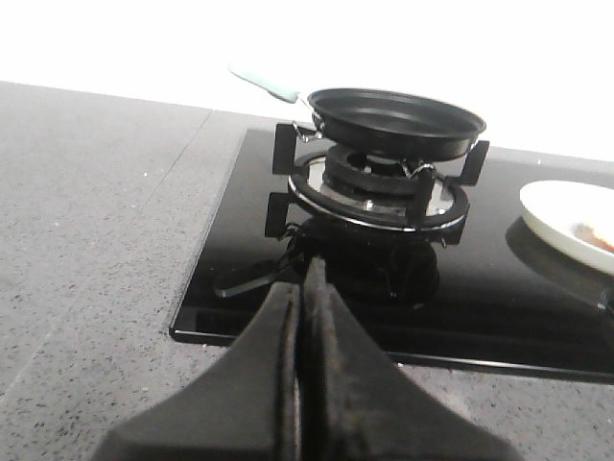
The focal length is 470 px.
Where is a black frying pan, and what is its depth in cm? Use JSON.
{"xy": [406, 138], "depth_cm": 37.7}
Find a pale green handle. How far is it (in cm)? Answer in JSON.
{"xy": [284, 93], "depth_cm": 40.4}
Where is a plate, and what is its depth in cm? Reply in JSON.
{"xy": [559, 206], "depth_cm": 49.5}
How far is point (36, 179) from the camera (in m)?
0.419
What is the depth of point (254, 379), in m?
0.073
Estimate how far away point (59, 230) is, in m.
0.344
